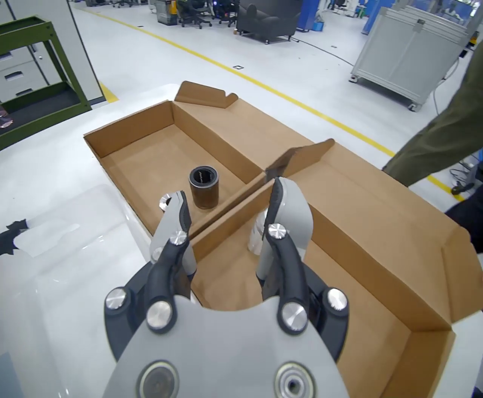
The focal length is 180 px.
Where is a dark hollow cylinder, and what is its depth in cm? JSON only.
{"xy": [203, 187], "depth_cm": 30.0}
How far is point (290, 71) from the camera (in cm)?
234.1
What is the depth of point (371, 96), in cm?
216.3
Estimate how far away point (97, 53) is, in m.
2.31
